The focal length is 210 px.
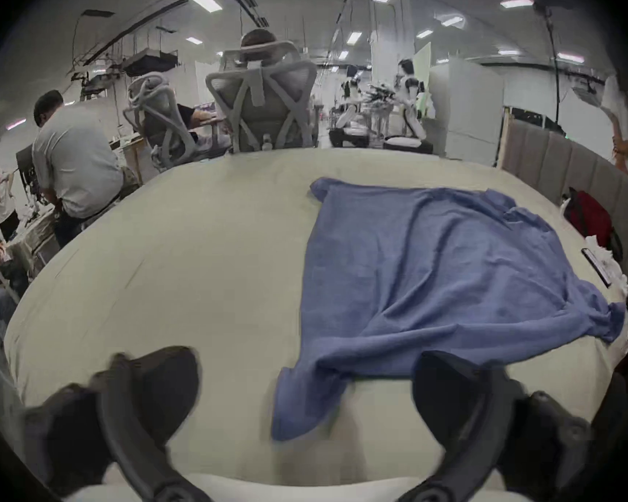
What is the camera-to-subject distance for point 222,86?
0.693 metres

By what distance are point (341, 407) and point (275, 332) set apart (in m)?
0.089

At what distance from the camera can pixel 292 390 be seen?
0.410ft

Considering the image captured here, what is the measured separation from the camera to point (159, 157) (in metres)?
1.067

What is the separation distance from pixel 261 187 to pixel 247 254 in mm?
265

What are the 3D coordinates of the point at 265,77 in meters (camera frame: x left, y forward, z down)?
(0.194, 0.656, -0.731)

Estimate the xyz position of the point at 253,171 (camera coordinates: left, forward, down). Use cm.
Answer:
(19.1, 61.6, -25.6)

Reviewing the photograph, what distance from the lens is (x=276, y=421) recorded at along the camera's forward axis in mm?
107

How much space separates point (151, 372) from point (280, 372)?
0.116 m

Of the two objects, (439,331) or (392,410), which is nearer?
(392,410)

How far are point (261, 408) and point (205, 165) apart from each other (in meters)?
0.970

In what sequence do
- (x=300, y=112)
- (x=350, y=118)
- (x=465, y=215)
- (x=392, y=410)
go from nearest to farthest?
1. (x=392, y=410)
2. (x=465, y=215)
3. (x=300, y=112)
4. (x=350, y=118)

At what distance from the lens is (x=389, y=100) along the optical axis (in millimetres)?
2270

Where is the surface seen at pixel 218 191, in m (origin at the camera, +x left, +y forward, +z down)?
(0.245, 0.485, -0.154)

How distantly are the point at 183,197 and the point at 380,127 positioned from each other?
155.07 inches

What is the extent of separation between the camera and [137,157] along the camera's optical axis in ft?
4.954

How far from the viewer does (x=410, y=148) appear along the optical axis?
239.4 centimetres

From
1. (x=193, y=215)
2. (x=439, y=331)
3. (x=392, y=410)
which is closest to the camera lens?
(x=392, y=410)

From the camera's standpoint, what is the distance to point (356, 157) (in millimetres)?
744

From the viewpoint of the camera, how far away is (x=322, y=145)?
3482mm

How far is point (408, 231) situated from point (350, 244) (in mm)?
96

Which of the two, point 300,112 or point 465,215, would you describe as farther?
point 300,112

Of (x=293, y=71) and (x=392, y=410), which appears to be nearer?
(x=392, y=410)
